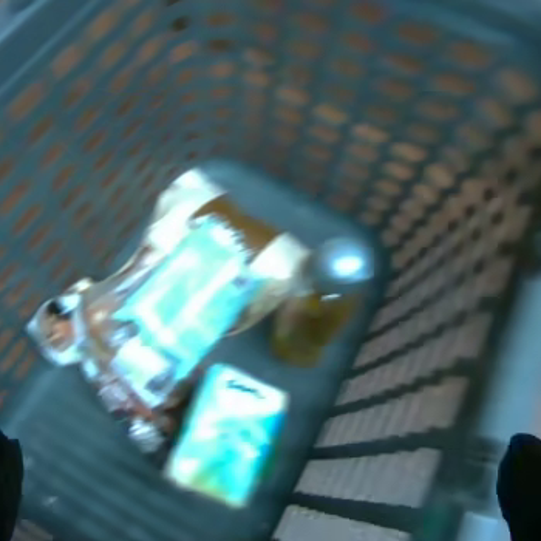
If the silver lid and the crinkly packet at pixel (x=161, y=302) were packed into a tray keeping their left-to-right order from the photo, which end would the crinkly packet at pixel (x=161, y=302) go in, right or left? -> Left.
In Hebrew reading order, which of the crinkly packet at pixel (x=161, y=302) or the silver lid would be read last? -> The crinkly packet.
